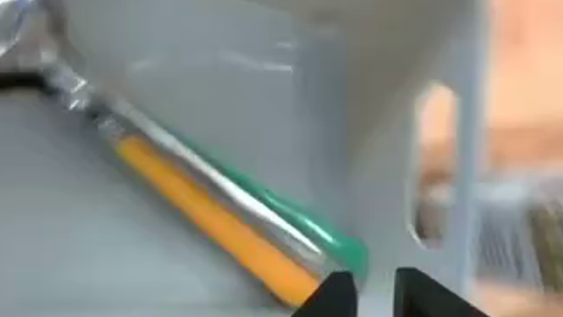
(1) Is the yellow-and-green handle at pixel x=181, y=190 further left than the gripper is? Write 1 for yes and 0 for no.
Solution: 1
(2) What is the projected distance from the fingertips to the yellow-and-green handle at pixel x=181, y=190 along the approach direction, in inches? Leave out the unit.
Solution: 3.3
